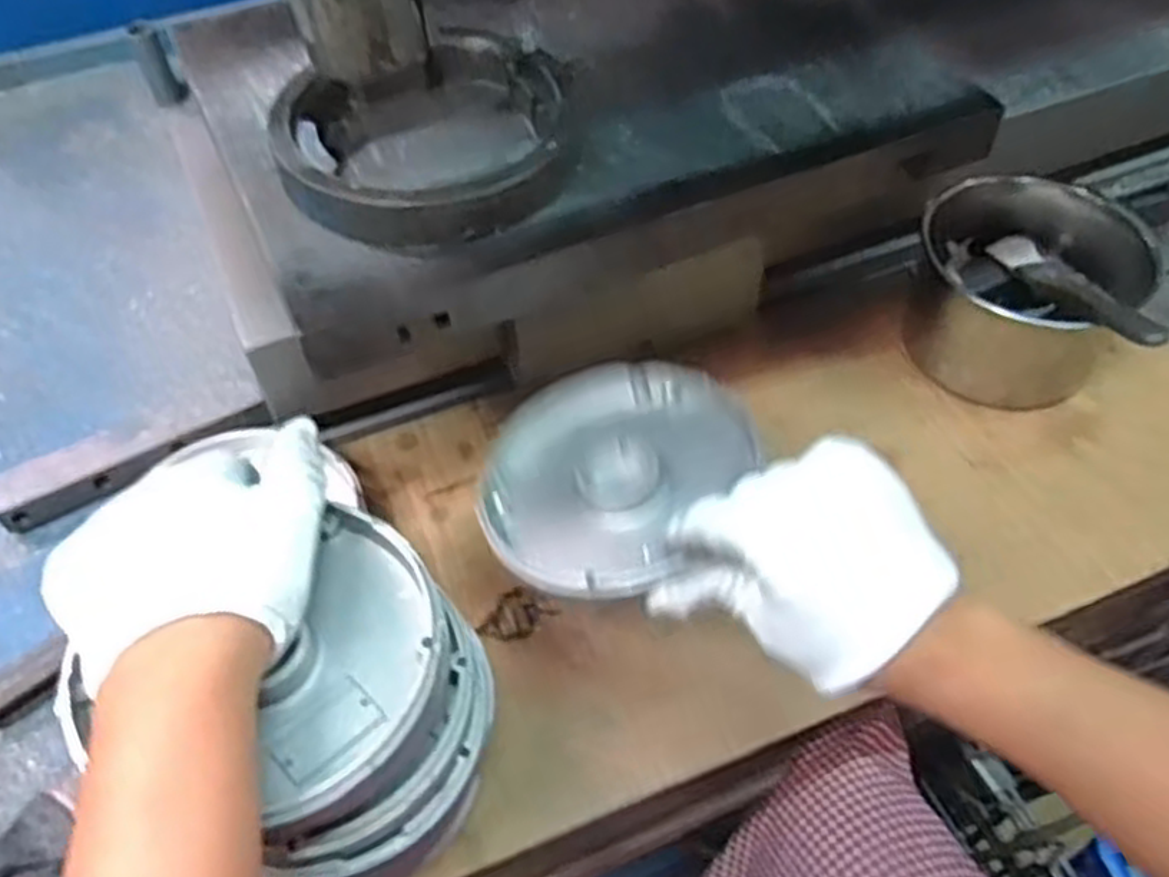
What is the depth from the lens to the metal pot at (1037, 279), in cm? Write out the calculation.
Edges: (905, 331), (1168, 331)
Physical span across the line of sight ≈ 18.1 cm
Span in the image = 1168 - 905 = 263 px
Focal length ≈ 940 px
Distance from the camera = focal length × physical span / span in the image = 940 × 18.1 / 263 = 64.7 cm
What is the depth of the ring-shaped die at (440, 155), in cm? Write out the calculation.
Edges: (269, 141), (578, 141)
Physical span across the line of sight ≈ 16.8 cm
Span in the image = 578 - 269 = 309 px
Distance from the camera = focal length × physical span / span in the image = 940 × 16.8 / 309 = 51.1 cm
